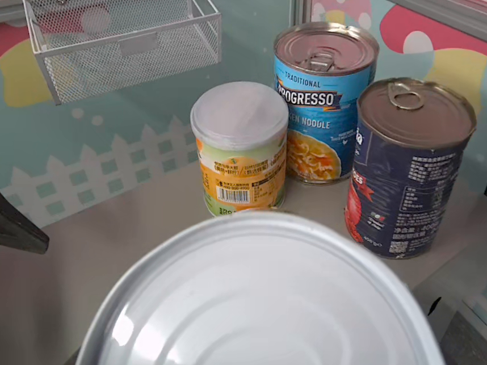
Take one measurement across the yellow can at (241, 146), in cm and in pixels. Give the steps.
Physical size ≈ 6.6 cm
Edge pixels: (198, 152), (286, 141)
Apparent size = √((286 - 198)² + (152 - 141)²) = 89 px
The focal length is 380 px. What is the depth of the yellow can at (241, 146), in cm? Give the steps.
Distance = focal length · physical size / apparent size = 380 · 6.6 / 89 = 28.2 cm
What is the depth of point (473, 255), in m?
0.32
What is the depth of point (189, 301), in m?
0.08
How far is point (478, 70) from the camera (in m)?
0.52
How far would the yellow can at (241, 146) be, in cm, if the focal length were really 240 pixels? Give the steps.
Distance = focal length · physical size / apparent size = 240 · 6.6 / 89 = 17.8 cm
